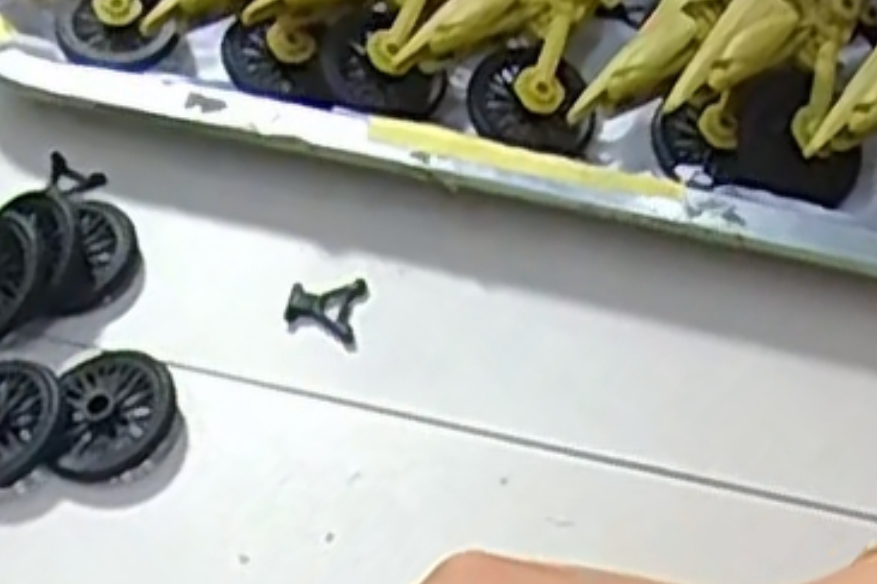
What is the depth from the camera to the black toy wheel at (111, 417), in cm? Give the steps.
Edge pixels: (107, 351), (107, 482)
Physical size across the line of sight: about 3.4 cm
Size in the image = 482 - 351 = 131 px
Focal length: about 1460 px
Distance = focal length * physical size / size in the image = 1460 * 3.4 / 131 = 37.9 cm
